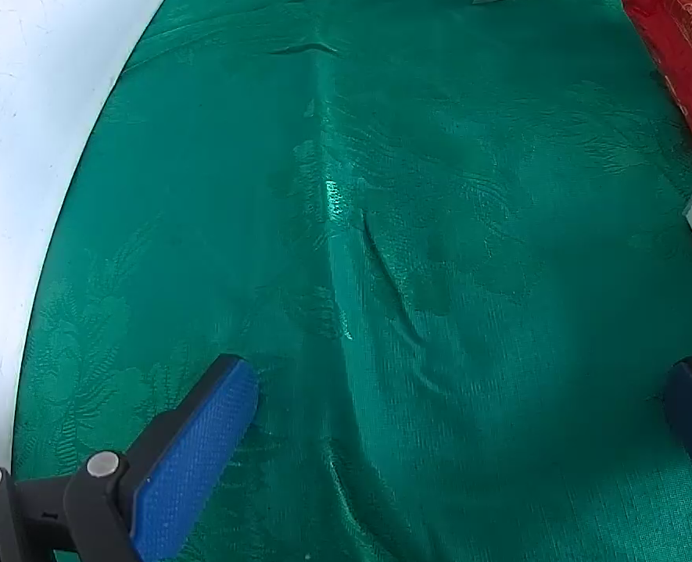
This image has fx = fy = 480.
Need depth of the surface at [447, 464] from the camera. roughly 10.9 cm
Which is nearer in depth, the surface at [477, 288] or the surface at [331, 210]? the surface at [477, 288]
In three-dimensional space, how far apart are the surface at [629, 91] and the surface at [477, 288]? roughly 10.6 cm
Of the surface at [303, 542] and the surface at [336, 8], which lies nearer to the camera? the surface at [303, 542]
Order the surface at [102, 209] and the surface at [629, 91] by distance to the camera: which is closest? the surface at [629, 91]
